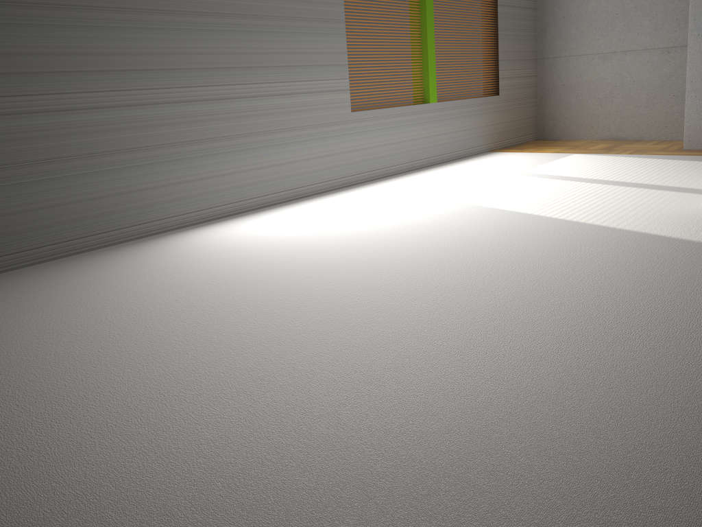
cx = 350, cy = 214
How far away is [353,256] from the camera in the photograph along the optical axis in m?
3.23

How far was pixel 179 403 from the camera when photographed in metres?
1.80

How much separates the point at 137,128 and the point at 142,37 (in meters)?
0.59

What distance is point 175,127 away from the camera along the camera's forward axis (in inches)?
163

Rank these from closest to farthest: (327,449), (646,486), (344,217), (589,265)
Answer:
(646,486) → (327,449) → (589,265) → (344,217)

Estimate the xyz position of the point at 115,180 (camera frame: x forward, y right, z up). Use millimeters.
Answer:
(3847, -1495, 221)

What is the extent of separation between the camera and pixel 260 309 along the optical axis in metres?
2.54

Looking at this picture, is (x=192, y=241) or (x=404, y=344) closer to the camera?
(x=404, y=344)

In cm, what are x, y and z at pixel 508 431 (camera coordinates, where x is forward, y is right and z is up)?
(154, 40, -55)

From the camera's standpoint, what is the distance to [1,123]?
332 centimetres

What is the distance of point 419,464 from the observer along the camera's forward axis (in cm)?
143

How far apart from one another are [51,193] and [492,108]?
5326 millimetres

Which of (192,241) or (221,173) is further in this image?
(221,173)

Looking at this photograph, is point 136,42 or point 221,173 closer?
point 136,42

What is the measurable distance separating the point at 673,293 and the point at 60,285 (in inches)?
112

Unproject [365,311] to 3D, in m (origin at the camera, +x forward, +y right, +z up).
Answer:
(2.43, 0.06, -0.39)

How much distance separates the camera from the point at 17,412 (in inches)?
71.5

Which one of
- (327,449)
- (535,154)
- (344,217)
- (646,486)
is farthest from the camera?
(535,154)

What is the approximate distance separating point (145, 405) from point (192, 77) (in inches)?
114

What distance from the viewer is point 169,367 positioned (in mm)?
2046

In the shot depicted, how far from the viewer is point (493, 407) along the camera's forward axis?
1655 millimetres

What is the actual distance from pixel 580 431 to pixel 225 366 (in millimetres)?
1114

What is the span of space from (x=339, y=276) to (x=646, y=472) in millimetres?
1735
